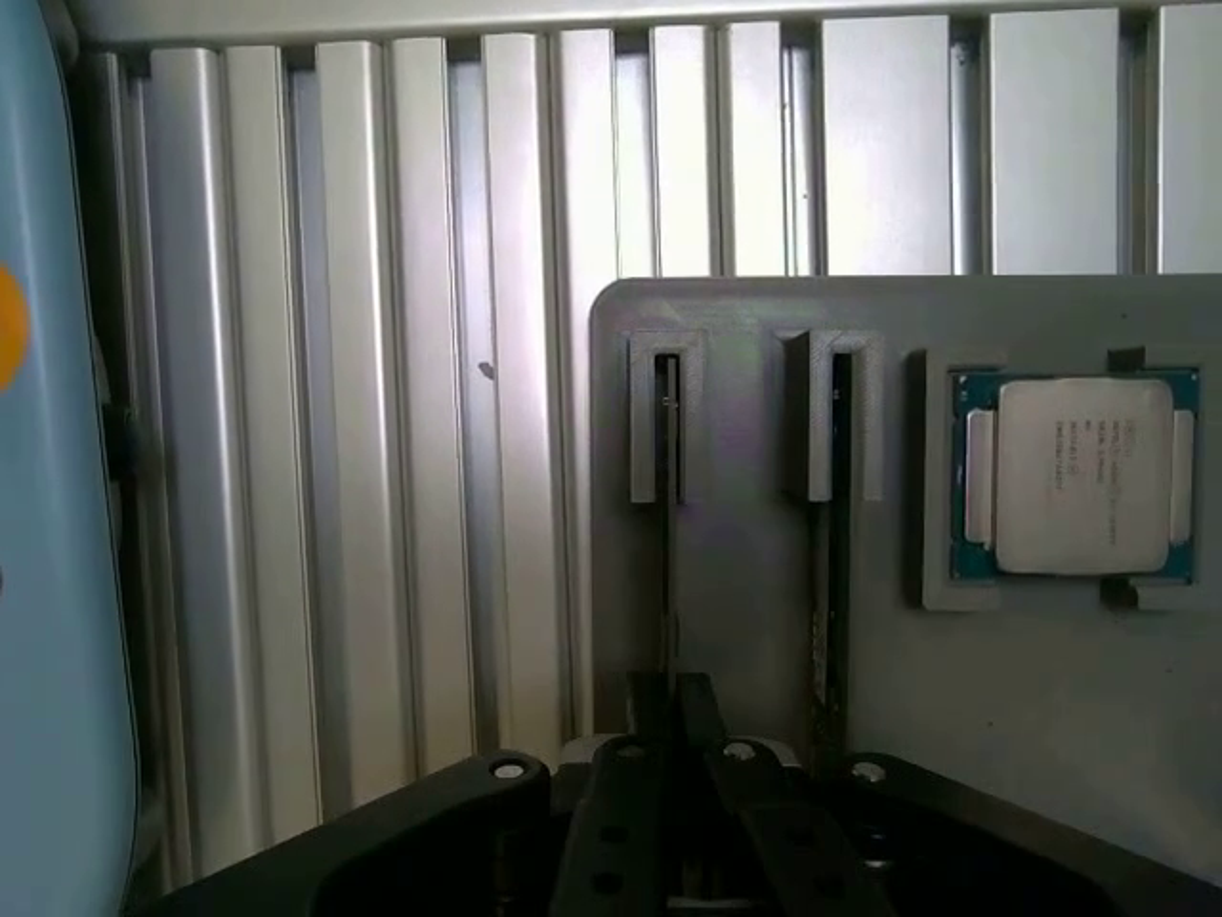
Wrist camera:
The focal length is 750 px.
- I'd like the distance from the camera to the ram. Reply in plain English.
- The picture puts the ram at a depth of 16.8 cm.
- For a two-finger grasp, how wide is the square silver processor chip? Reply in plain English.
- The square silver processor chip is roughly 3.9 cm across.
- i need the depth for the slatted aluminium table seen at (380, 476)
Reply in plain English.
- Looking through the camera, the slatted aluminium table is about 18.6 cm away.
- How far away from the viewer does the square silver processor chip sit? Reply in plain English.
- Relative to the camera, the square silver processor chip sits at a depth of 16.1 cm.
